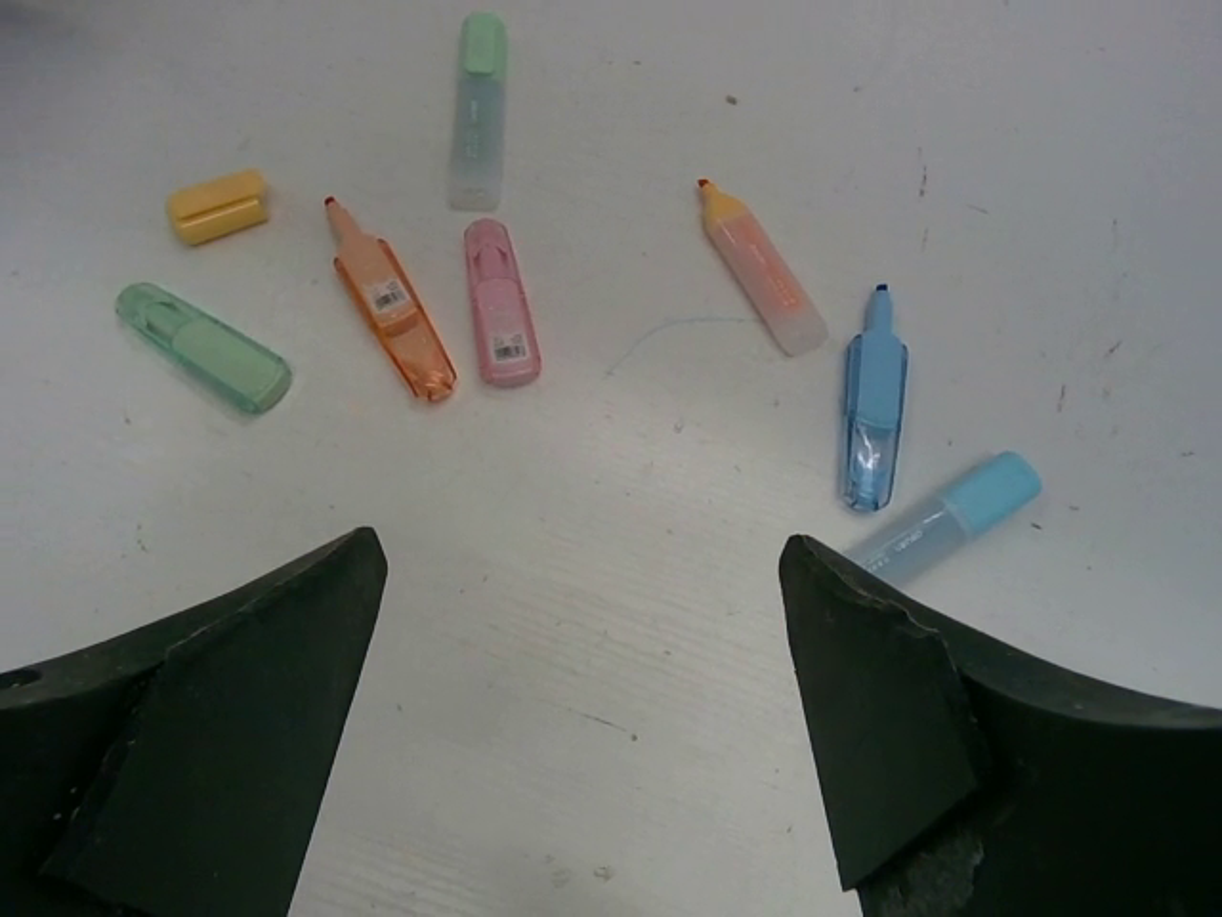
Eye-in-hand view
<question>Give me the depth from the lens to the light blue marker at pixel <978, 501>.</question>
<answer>Depth: 315 mm.</answer>
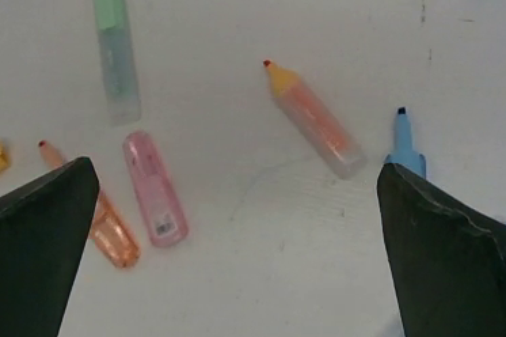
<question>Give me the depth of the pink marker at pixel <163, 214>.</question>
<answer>Depth: 368 mm.</answer>
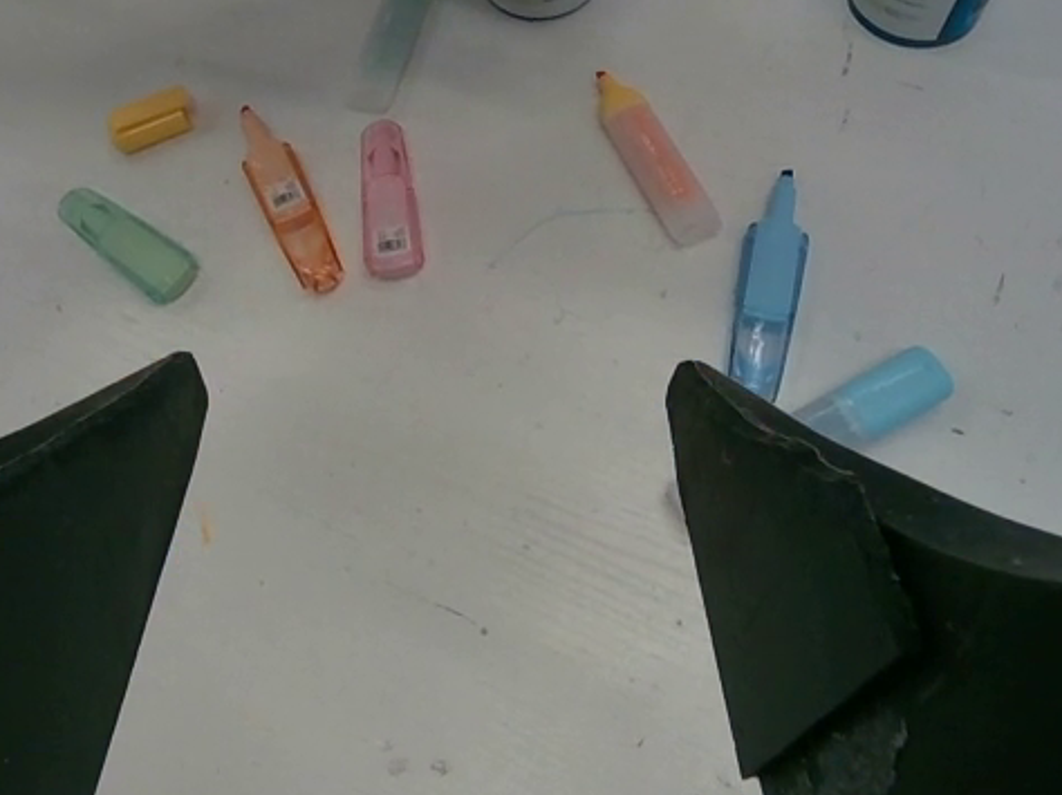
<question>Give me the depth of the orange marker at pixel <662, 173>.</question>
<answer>Depth: 399 mm.</answer>
